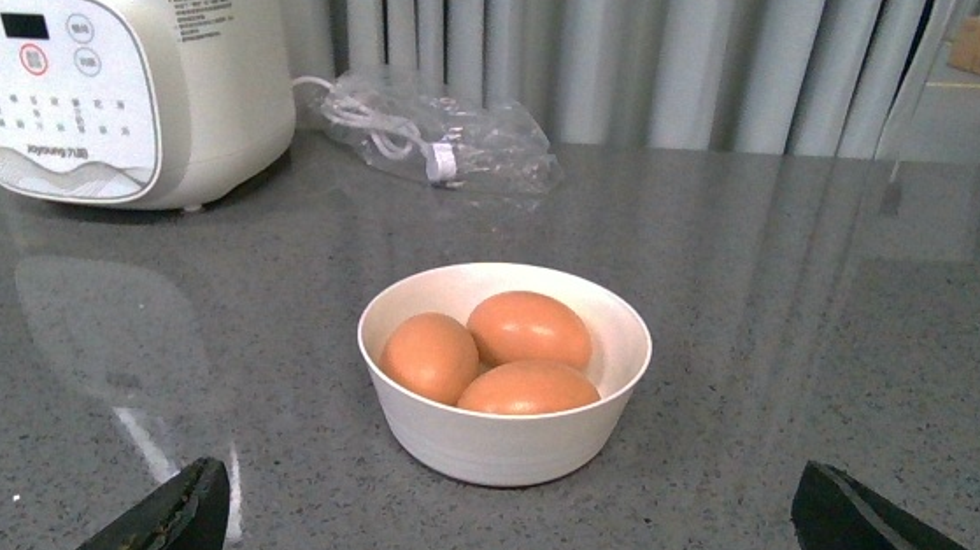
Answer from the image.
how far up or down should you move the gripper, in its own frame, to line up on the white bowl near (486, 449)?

95 millimeters down.

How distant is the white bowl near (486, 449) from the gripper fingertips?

Approximately 153 millimeters.

